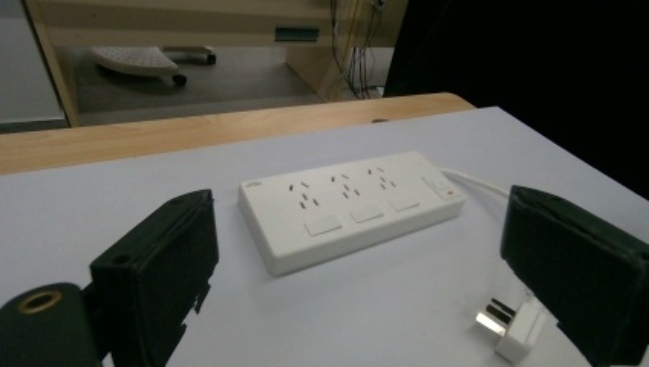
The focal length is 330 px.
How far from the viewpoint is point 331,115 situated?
50.3 cm

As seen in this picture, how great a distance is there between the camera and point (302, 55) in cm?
196.4

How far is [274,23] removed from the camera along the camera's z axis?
138.1 centimetres

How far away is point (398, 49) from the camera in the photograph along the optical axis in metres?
1.46

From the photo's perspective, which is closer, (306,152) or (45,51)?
(306,152)

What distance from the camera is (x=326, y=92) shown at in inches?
71.52

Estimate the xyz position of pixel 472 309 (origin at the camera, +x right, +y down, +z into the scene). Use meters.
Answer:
(0.120, 0.102, 0.269)

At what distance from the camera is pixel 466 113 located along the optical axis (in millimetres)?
555

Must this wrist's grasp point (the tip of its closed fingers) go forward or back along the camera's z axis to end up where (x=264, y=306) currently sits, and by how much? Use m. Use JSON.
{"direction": "forward", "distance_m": 0.124}

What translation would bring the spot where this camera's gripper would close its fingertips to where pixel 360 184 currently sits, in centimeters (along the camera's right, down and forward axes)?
(2.5, -0.7, 20.9)

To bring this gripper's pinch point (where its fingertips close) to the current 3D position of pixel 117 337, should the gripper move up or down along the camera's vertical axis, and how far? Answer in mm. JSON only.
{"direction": "down", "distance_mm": 21}

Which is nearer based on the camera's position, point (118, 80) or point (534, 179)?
point (534, 179)

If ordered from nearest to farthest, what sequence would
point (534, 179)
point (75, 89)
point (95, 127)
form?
point (95, 127) → point (534, 179) → point (75, 89)

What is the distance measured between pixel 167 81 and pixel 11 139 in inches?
60.01

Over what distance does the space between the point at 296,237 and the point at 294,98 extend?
64.92 inches

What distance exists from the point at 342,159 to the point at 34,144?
1.066 feet

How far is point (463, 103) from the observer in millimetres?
639

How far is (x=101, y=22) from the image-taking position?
1.12 meters

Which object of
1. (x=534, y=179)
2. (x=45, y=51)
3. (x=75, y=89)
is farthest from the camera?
(x=75, y=89)

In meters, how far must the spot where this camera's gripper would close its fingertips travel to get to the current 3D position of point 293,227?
0.16

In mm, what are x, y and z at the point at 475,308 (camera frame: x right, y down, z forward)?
(123, 102, 270)

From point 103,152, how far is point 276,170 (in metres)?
0.19

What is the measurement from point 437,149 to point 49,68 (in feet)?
4.36

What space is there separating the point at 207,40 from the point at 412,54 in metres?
0.84

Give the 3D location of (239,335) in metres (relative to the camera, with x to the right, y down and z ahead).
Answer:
(-0.057, 0.101, 0.219)

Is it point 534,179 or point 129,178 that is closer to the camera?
point 129,178

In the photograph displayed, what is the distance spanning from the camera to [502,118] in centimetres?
57.2
